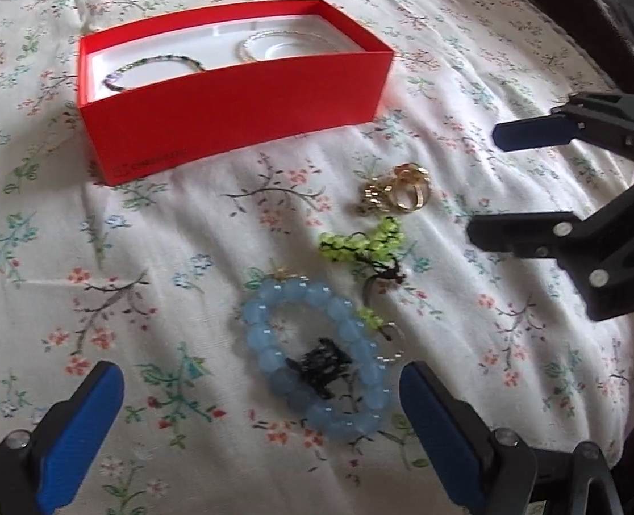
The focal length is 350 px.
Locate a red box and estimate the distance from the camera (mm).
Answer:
(233,104), 164 mm

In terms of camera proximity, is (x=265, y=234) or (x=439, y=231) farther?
(x=439, y=231)

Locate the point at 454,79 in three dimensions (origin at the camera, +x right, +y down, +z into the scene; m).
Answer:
(0.133, -0.162, 0.275)

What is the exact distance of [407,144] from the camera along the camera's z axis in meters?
0.22

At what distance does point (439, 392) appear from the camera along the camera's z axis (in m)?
0.09

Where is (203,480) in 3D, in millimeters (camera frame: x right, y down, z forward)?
(-41, 88, 111)

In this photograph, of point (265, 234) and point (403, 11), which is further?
point (403, 11)

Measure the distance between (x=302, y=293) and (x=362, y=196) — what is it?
6.9 centimetres

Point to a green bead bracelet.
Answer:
(364,247)

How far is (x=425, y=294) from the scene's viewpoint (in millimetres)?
174

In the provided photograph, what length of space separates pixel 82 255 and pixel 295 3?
0.22 m

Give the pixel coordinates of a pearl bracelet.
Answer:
(290, 40)

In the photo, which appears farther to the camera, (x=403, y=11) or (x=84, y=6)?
(x=403, y=11)

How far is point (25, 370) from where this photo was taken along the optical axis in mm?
111

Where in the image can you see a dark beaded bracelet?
(155, 71)

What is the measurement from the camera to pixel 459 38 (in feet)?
1.09

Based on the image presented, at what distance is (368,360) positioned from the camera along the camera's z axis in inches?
5.92

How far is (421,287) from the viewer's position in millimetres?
175

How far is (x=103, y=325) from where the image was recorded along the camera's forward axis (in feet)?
0.43

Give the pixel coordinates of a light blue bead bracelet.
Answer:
(274, 343)

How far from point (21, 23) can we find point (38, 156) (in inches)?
9.07

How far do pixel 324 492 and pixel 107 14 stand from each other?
0.41 m
